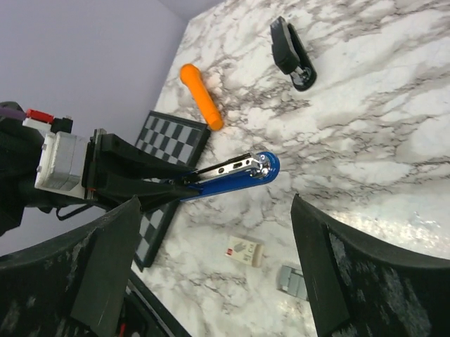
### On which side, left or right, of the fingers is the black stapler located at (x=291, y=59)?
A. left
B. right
B

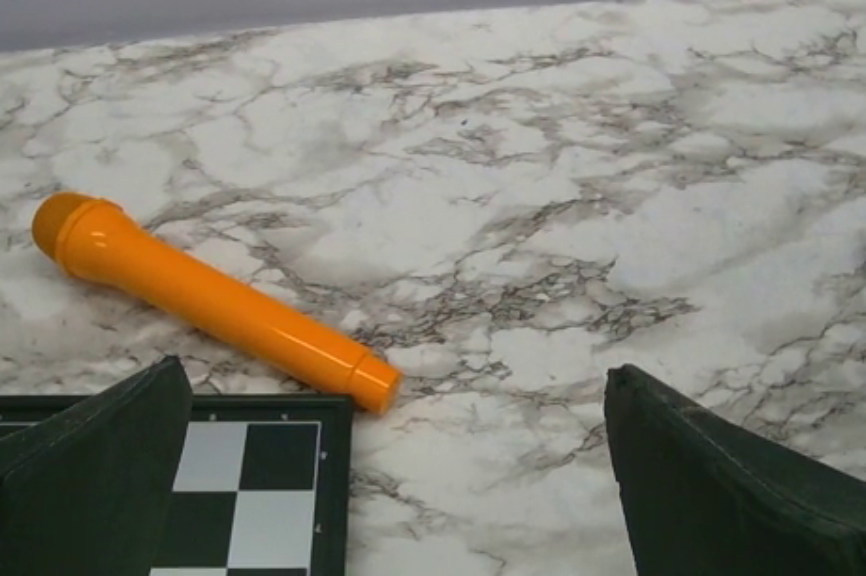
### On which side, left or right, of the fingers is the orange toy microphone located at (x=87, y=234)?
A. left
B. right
A

